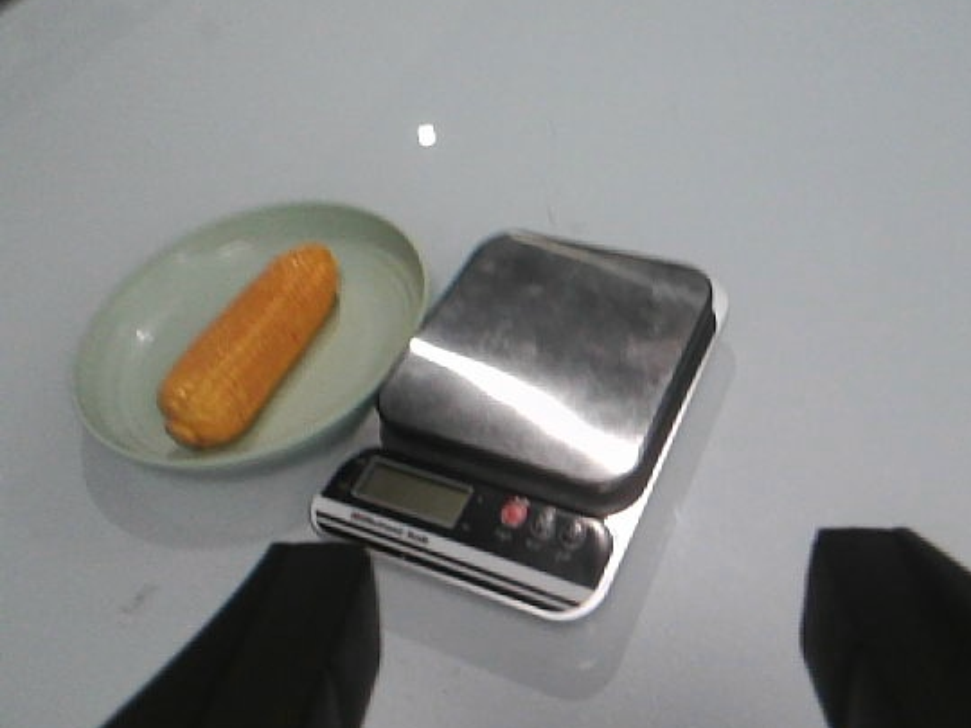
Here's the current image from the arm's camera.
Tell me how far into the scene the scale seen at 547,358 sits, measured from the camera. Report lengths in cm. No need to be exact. approximately 43 cm
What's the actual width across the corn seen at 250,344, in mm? approximately 46 mm
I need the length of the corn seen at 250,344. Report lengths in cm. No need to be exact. approximately 13 cm
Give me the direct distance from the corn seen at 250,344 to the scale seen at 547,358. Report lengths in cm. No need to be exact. approximately 16 cm
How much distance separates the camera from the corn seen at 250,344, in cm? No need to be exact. approximately 46 cm
